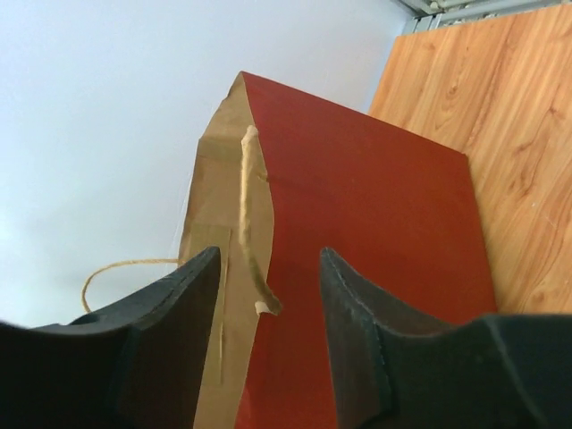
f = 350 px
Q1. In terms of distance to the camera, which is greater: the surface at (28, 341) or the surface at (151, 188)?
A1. The surface at (151, 188).

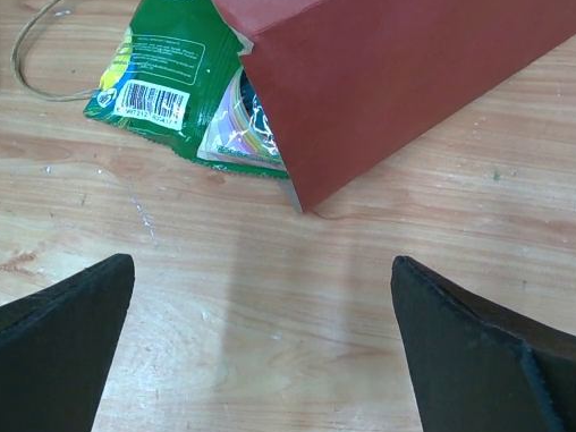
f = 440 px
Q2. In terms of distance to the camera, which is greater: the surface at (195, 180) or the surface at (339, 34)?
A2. The surface at (195, 180).

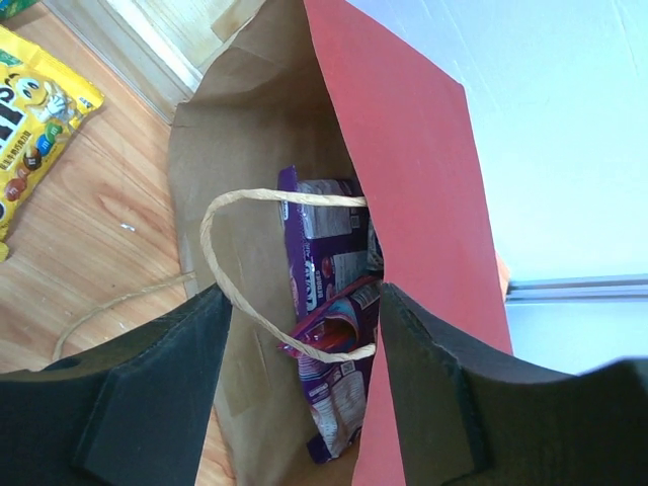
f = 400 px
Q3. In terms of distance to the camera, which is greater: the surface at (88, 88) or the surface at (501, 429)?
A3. The surface at (88, 88).

